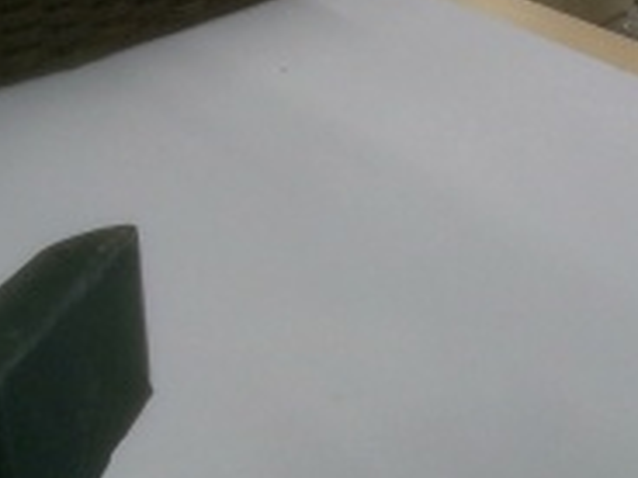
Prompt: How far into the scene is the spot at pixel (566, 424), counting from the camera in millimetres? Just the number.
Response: 243

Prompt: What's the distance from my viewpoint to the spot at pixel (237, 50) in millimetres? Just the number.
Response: 441

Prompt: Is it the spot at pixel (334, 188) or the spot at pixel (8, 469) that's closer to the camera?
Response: spot at pixel (8, 469)

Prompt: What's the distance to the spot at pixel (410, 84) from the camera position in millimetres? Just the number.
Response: 417

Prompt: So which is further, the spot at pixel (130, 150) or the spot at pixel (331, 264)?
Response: spot at pixel (130, 150)

